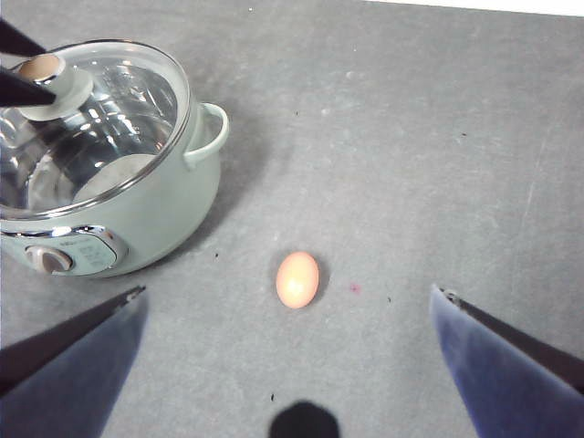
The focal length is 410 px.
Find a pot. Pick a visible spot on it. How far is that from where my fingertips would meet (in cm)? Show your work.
Where the fingertips would meet: at (298, 296), depth ≈ 13.4 cm
Pot: at (156, 210), depth ≈ 39.0 cm
Ahead = object depth - fingertip depth = 39.0 - 13.4 = 25.6 cm
Right of the fingertips ≈ -13.5 cm
Down from the fingertips ≈ -3.3 cm
Straight-line distance = √(ahead² + right² + down²) = √(25.6² + (-13.5)² + (-3.3)²) = 29.1 cm
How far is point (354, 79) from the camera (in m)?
0.600
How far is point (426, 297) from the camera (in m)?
0.418
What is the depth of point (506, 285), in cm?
41.8
